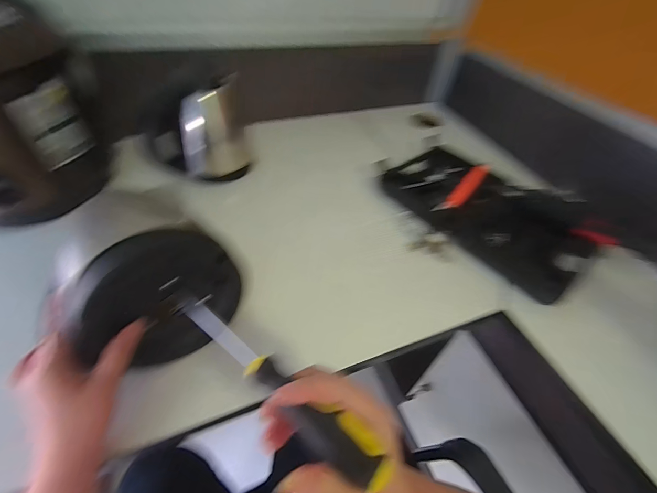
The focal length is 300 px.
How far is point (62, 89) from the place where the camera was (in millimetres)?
402

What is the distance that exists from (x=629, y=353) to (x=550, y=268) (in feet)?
0.47

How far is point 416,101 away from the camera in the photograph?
0.80 metres

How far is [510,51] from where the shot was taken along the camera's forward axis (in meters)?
0.61

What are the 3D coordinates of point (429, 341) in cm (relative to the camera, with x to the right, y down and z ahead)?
(12.8, 12.0, 38.3)

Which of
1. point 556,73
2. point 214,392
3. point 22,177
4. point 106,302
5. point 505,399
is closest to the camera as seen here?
point 106,302

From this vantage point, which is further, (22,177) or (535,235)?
(535,235)

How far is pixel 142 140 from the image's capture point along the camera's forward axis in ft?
1.55

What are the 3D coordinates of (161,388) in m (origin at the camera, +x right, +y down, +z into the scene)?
(-0.167, 0.142, 0.304)

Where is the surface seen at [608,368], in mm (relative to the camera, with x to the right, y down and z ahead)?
(395, 171, 426)

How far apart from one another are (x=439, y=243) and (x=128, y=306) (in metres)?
0.41

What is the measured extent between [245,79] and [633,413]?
81.4 cm

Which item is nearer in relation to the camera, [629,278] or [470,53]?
[629,278]

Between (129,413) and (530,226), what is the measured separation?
1.928ft

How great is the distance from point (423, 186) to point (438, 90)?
1.339ft

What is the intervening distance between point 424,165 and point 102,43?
56.4 centimetres

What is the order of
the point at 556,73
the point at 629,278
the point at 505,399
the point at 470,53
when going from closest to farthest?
1. the point at 629,278
2. the point at 505,399
3. the point at 556,73
4. the point at 470,53

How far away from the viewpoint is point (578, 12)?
51.1 cm

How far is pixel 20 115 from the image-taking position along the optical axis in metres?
0.36

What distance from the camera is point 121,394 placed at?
0.892ft

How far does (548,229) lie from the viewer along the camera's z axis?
1.599 feet

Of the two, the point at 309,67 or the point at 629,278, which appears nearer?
the point at 629,278

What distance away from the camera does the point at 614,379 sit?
41.8 cm
